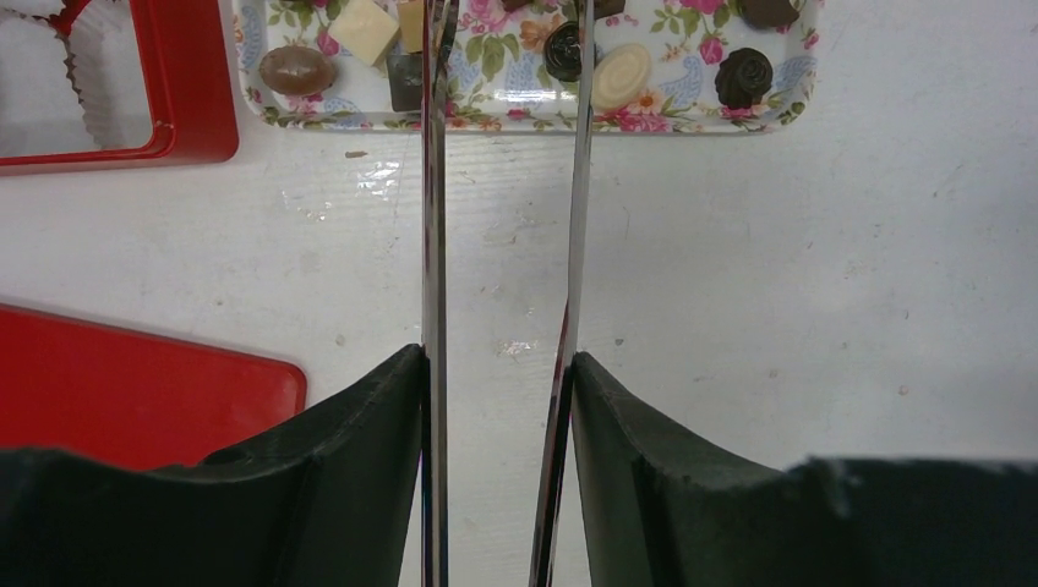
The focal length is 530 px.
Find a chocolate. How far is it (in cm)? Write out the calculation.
Location: (741, 82)
Opposite edges: (744, 48), (744, 108)
Size in pixels = 108 - 48 = 60 px
Real size: about 2.9 cm
Distance = focal length * real size / size in pixels = 530 * 2.9 / 60 = 25.6 cm
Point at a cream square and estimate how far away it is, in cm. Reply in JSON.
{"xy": [365, 29], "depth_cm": 26.3}
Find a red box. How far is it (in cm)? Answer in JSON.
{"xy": [178, 25], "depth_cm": 24.8}
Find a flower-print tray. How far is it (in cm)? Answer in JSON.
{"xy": [506, 97], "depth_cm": 28.4}
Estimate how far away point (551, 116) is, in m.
0.283
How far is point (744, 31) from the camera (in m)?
0.272
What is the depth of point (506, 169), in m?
0.296
